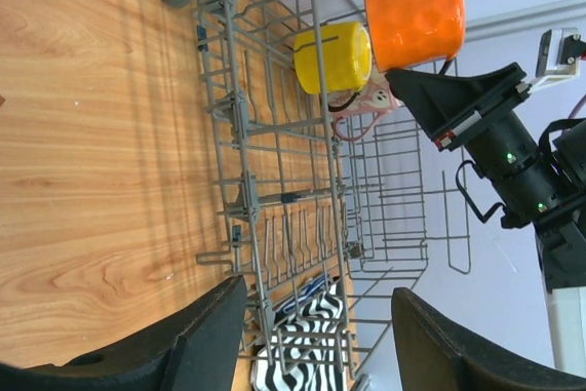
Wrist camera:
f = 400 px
the orange mug depth value: 360 millimetres
